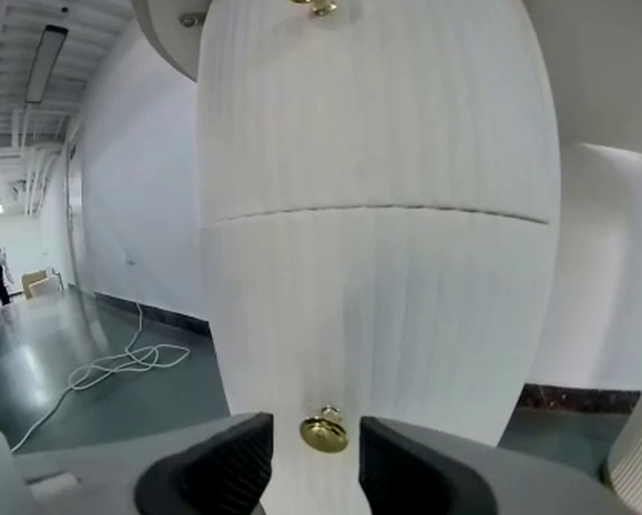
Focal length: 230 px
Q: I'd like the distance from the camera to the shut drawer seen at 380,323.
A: Maybe 11 centimeters.
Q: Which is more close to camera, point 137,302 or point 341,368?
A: Looks like point 341,368.
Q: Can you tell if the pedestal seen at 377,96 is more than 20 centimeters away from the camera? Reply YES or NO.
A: NO.
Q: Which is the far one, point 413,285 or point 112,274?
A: My answer is point 112,274.
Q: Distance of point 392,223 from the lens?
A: It's roughly 11 centimeters from the lens.
